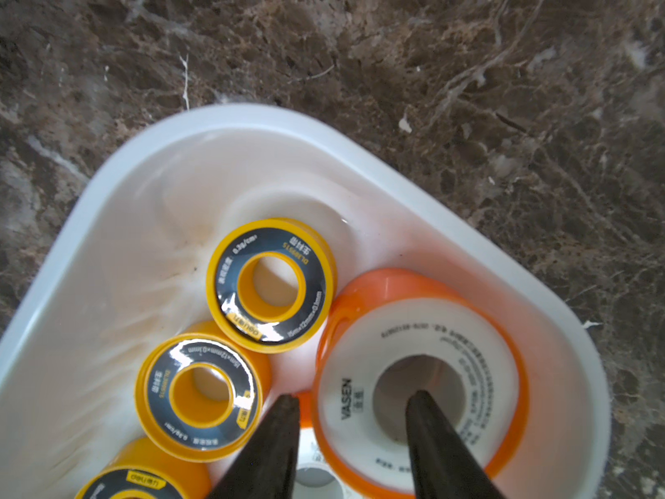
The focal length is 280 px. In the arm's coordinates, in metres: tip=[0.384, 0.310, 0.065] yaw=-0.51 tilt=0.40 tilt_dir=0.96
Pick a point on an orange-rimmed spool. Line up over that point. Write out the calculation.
Orange-rimmed spool: pixel (374, 302)
Going straight down, the gripper lands at: (354, 407)
Gap right in the image: about 0.007 m
Gap up in the image: about 0.033 m
Image right, in the arm's axes = (cos(yaw), sin(yaw)) = (cos(-0.51), sin(-0.51)) = (0.873, -0.488)
Image up, in the arm's axes = (-sin(yaw), cos(yaw)) = (0.488, 0.873)
Move = gap right * image right + gap up * image up = 0.007 * (0.873, -0.488) + 0.033 * (0.488, 0.873) = (0.022, 0.025) m
Goal = tip + move = (0.384, 0.310) + (0.022, 0.025) = (0.406, 0.335) m
Length of the move = sqrt(0.022^2 + 0.025^2) = 0.033 m
Already lined up (within 0.02 m)? 0.033 >= 0.02, so no
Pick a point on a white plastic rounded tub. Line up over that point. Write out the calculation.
White plastic rounded tub: pixel (114, 300)
Going straight down, the gripper lands at: (354, 407)
Gap right in the image: about -0.088 m
Gap up in the image: about 0.032 m
Image right, in the arm's axes = (cos(yaw), sin(yaw)) = (cos(-0.51), sin(-0.51)) = (0.873, -0.488)
Image up, in the arm's axes = (-sin(yaw), cos(yaw)) = (0.488, 0.873)
Move = gap right * image right + gap up * image up = -0.088 * (0.873, -0.488) + 0.032 * (0.488, 0.873) = (-0.061, 0.071) m
Goal = tip + move = (0.384, 0.310) + (-0.061, 0.071) = (0.323, 0.381) m
Length of the move = sqrt((-0.061)^2 + 0.071^2) = 0.094 m
Already lined up (within 0.02 m)? 0.094 >= 0.02, so no
